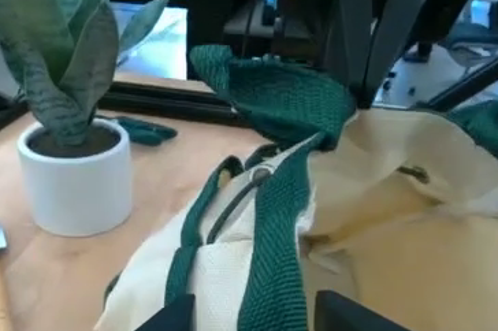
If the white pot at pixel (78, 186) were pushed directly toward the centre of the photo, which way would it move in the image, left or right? Right.
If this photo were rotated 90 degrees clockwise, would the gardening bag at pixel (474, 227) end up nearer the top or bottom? Bottom.
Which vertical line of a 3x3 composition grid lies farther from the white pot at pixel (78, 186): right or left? Right.
